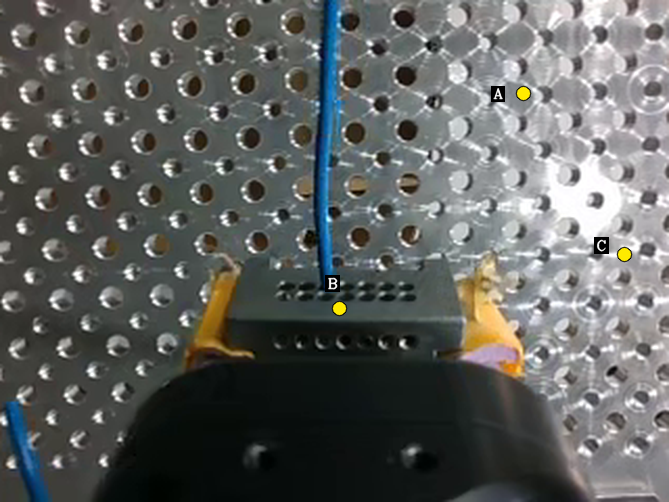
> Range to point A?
~0.241 metres.
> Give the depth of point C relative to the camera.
~0.248 metres.
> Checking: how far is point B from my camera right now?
~0.112 metres.
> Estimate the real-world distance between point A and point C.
~0.075 metres.
